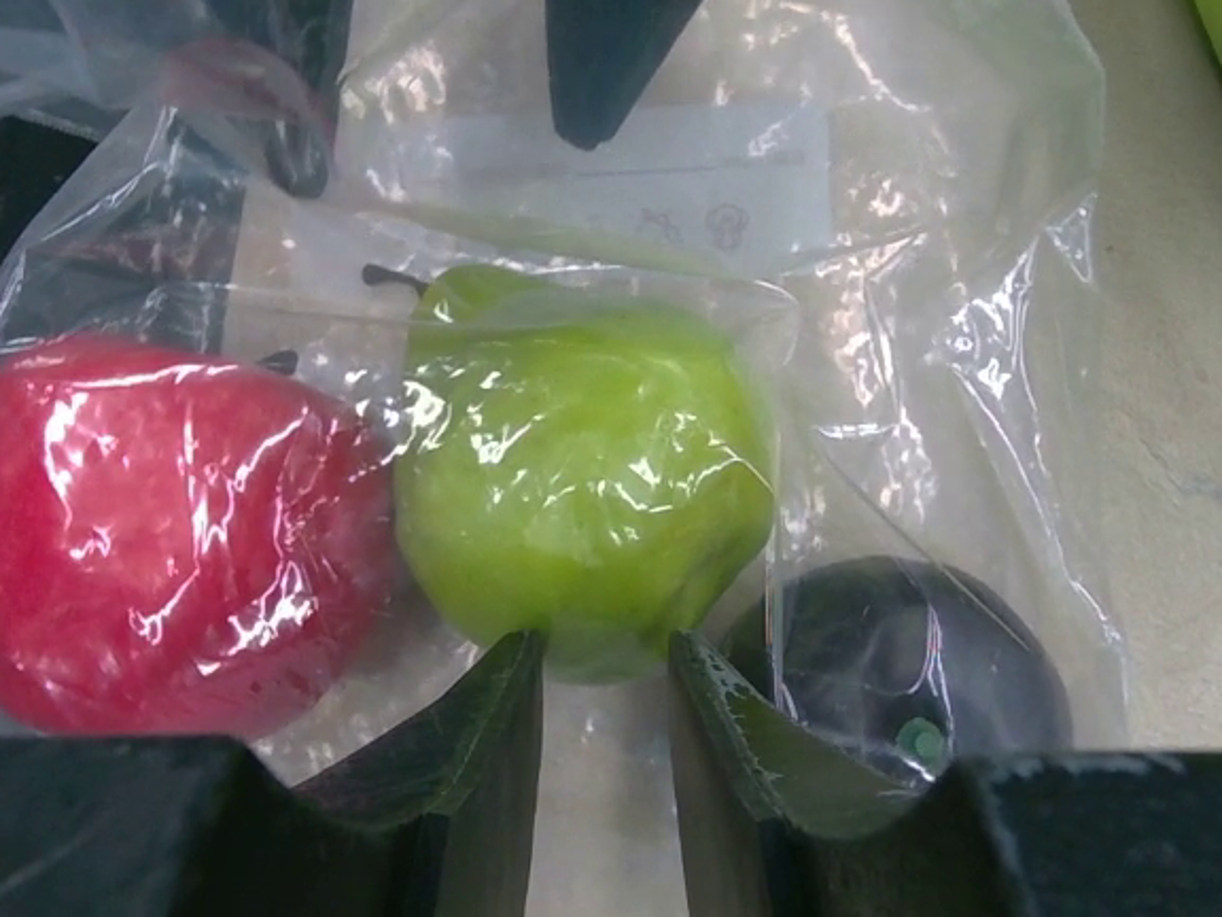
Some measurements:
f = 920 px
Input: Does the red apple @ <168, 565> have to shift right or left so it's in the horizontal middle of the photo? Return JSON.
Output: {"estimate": "right"}
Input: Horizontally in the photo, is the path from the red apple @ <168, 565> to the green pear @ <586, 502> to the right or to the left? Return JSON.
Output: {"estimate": "right"}
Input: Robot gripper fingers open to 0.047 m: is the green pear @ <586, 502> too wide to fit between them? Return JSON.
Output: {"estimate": true}
